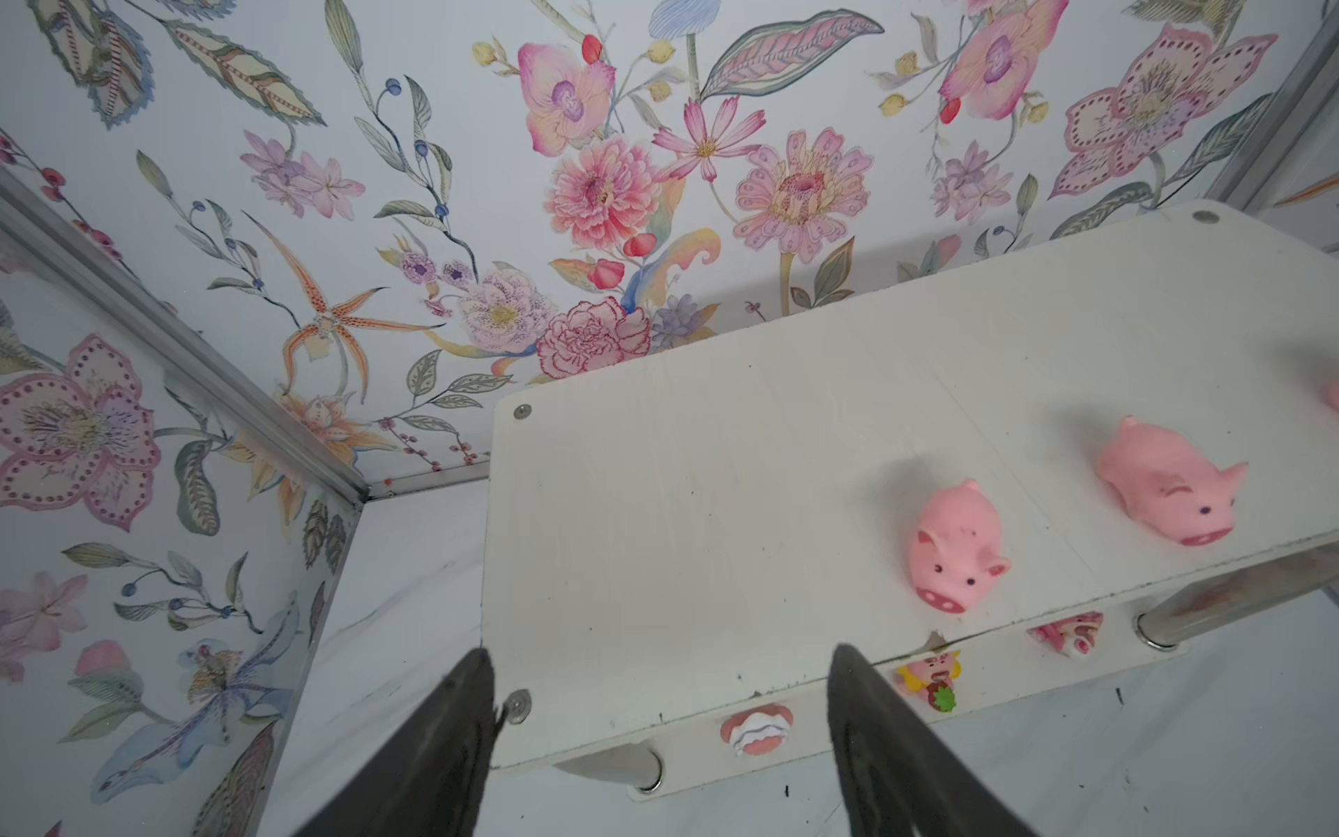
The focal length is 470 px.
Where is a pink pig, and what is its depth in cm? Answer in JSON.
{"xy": [1178, 495], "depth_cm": 18.4}
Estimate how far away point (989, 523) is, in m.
0.190
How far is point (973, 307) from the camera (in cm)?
29.3
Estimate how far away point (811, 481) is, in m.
0.241
